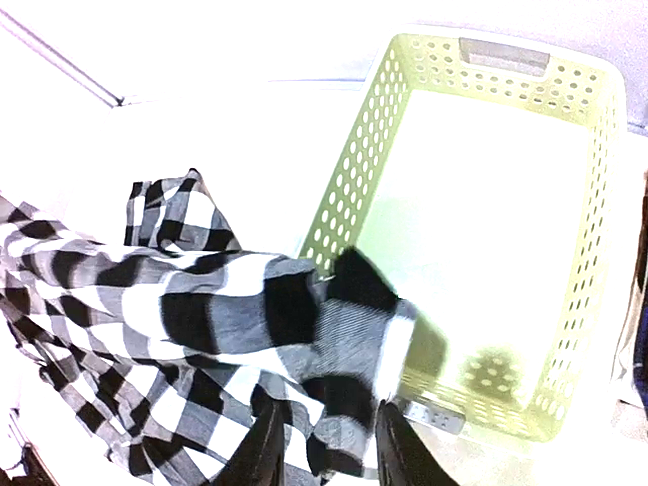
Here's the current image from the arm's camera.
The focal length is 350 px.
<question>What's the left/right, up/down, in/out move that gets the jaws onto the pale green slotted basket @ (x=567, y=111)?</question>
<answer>22.8 centimeters right, 9.2 centimeters up and 21.8 centimeters forward</answer>
